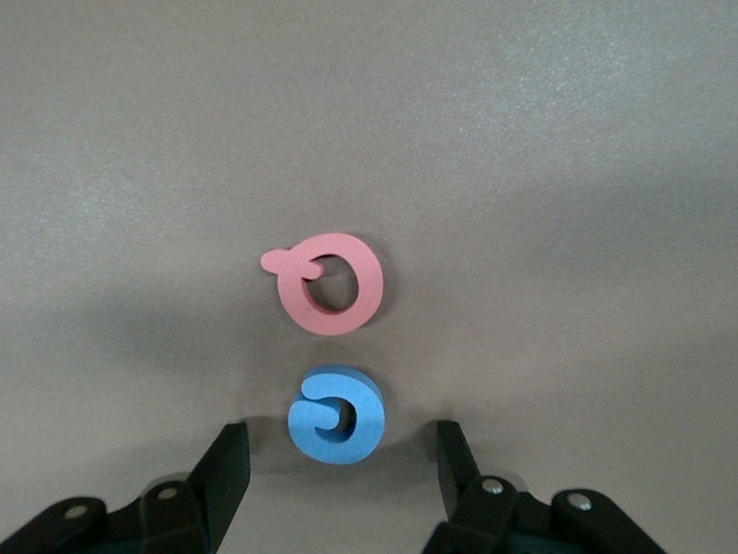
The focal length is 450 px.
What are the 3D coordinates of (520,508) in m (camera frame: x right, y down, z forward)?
(0.036, 0.056, 0.108)

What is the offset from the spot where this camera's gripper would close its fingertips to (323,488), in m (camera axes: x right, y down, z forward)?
(-0.006, 0.015, -0.005)

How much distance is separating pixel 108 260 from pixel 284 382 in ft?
0.236

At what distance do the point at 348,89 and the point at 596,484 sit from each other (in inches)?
6.18

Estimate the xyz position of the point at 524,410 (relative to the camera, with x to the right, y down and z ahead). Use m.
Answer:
(0.052, 0.045, 0.151)

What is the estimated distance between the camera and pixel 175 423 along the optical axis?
0.514 ft

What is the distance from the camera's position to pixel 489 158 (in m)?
0.140

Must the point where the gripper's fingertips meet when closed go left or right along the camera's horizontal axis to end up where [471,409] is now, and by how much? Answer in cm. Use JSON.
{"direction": "right", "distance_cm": 4.5}

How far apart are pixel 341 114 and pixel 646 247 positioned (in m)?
0.106

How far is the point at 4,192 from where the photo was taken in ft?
0.481

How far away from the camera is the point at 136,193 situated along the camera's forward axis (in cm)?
14.5

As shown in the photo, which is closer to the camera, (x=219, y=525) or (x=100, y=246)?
(x=219, y=525)

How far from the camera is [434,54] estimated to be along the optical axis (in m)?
0.136

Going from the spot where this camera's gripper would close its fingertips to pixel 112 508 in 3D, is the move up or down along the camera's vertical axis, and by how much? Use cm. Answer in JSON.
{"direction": "down", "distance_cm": 2.4}

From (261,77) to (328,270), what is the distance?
0.064m

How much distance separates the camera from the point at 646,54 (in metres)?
0.134

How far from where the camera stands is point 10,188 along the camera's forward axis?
14.6 centimetres

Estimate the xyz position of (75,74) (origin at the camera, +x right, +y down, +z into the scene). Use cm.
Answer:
(-9.4, -6.5, 14.0)

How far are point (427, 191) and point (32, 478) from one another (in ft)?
0.574

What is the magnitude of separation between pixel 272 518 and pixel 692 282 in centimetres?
16.5

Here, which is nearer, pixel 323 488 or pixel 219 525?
pixel 219 525

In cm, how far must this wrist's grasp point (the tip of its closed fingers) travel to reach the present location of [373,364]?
3.5

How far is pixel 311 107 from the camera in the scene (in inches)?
5.50

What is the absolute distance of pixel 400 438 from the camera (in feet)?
0.507
